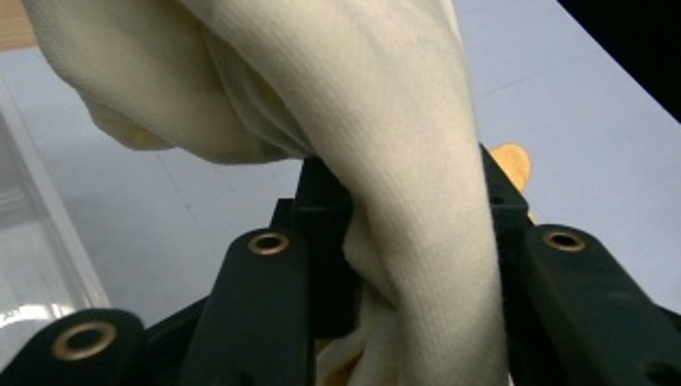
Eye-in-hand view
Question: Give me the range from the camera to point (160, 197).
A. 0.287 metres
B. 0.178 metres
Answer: A. 0.287 metres

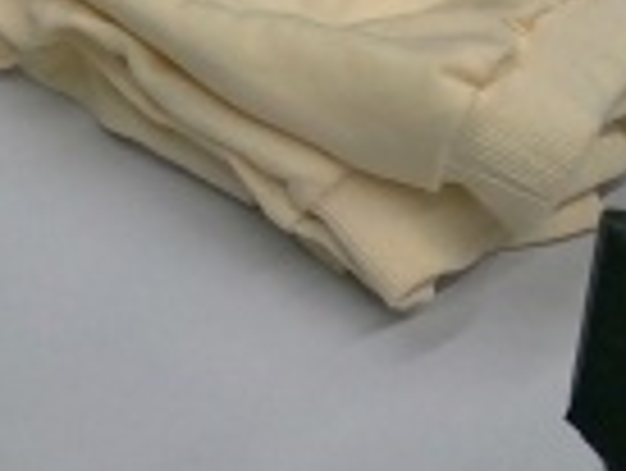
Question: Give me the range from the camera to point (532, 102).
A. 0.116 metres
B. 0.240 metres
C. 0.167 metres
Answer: B. 0.240 metres

